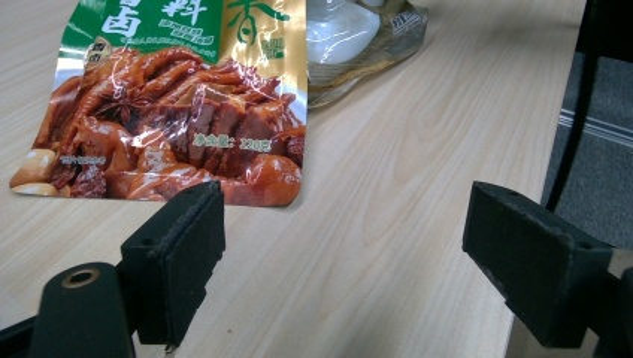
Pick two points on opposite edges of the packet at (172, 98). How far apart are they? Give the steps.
Real size ≈ 15.3 cm
Edge pixels: (52, 93), (304, 104)
Size in the image = sqrt((304 - 52)^2 + (104 - 93)^2) = 252 px
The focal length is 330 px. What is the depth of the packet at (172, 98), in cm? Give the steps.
Depth = focal length * real size / size in the image = 330 * 15.3 / 252 = 20.0 cm
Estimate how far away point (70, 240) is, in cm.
16.1
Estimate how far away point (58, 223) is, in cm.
16.8
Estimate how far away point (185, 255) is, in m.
0.071
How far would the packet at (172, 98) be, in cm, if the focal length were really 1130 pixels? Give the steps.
Depth = focal length * real size / size in the image = 1130 * 15.3 / 252 = 68.6 cm
